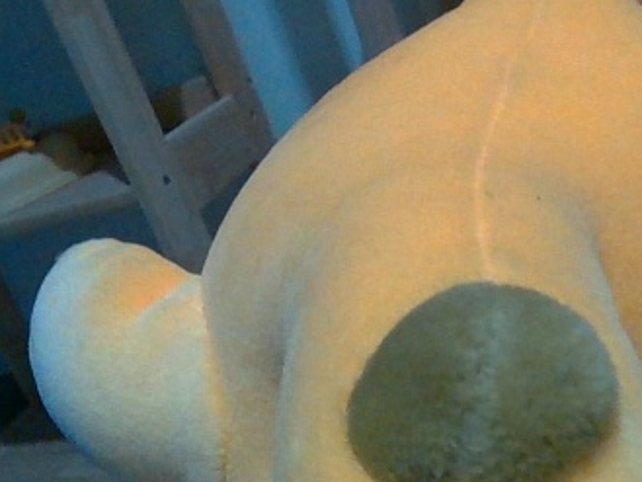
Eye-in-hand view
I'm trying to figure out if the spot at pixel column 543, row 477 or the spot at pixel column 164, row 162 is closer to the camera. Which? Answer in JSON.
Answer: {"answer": "spot at pixel column 543, row 477"}
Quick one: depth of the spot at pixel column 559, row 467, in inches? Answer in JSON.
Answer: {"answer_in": 2.4}
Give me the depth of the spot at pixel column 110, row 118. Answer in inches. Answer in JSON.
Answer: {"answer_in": 31.3}
